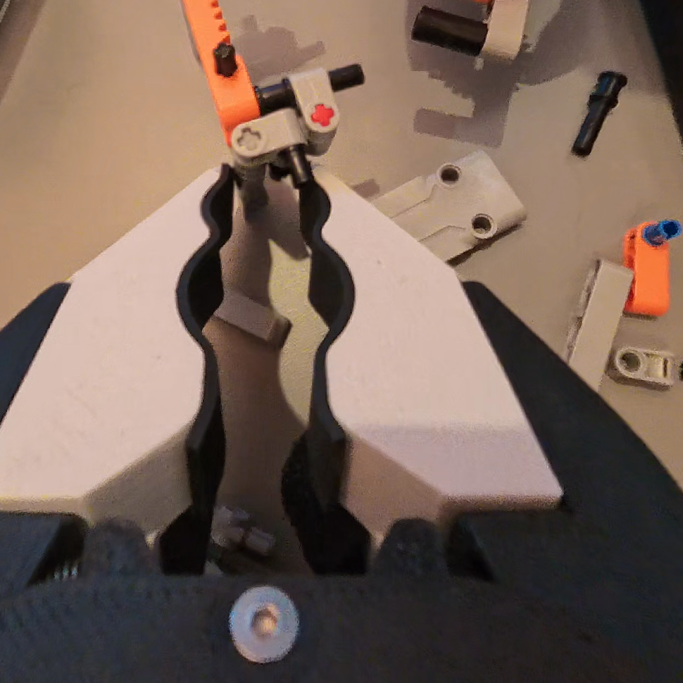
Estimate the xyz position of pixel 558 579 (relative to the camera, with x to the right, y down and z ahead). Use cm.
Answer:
(2.0, 2.2, 6.5)

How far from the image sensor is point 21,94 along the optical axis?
163mm

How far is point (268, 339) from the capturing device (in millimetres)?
153

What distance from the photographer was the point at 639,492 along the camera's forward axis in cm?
7.3

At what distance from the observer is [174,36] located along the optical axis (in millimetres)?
165

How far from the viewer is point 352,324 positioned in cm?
8.8

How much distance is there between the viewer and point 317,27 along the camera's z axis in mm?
165

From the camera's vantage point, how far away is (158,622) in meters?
0.053

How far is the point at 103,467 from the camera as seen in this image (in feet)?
0.220

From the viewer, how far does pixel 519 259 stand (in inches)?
6.34
